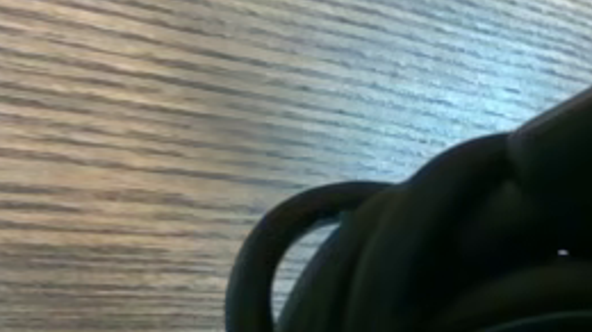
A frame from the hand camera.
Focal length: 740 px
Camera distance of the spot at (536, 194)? 7.3 cm
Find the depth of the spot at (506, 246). 7.6 cm
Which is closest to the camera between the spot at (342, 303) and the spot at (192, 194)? the spot at (342, 303)
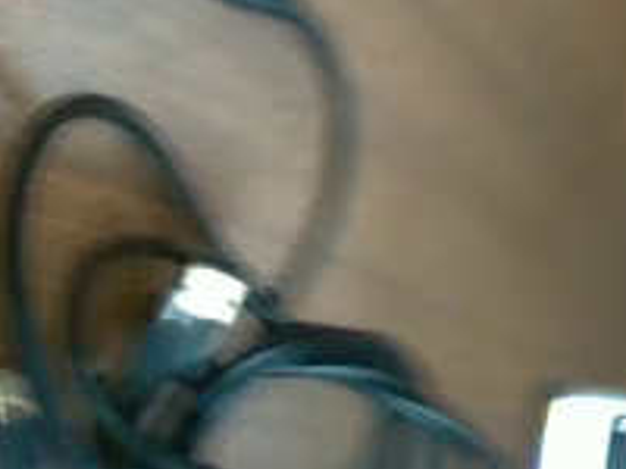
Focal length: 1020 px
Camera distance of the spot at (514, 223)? 53.4 cm
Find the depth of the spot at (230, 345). 34.0 cm
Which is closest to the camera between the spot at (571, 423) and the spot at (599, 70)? the spot at (571, 423)
